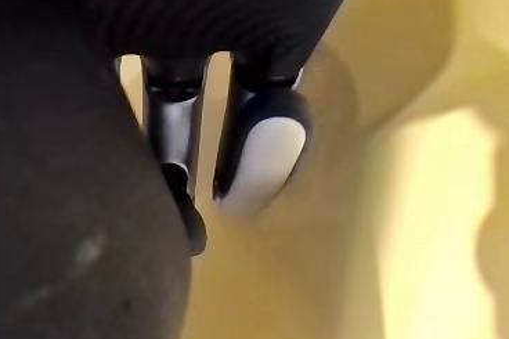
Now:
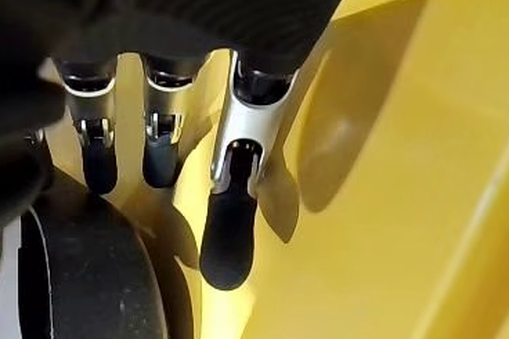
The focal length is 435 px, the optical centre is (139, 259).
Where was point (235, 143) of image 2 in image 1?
moved
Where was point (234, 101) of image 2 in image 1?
moved
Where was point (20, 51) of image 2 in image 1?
on the gripper
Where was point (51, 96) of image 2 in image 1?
on the gripper
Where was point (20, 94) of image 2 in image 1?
on the gripper
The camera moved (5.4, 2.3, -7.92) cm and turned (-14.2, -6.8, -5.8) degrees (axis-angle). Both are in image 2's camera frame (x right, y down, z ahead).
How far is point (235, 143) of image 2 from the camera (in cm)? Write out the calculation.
In image 1: it moved, so can't triangulate
Estimated depth ≈ 12.1 cm
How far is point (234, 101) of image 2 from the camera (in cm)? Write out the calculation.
In image 1: it moved, so can't triangulate
Estimated depth ≈ 11.2 cm
